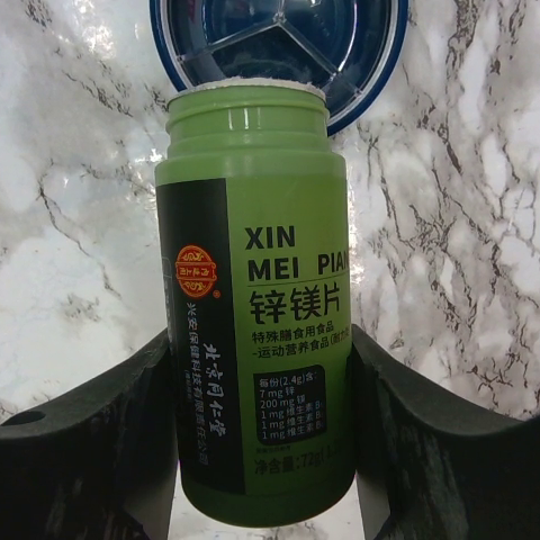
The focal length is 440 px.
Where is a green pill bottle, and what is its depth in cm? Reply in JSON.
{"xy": [251, 177], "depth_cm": 9.2}
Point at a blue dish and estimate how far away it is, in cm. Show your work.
Position in the image: (341, 45)
Edges: (165, 67), (393, 67)
Size in the image = 393 - 165 = 228 px
Actual size ≈ 7.0 cm
Depth = focal length * actual size / size in the image = 440 * 7.0 / 228 = 13.5 cm
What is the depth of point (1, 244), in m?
0.17
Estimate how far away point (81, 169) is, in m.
0.16
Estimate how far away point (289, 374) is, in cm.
10.0
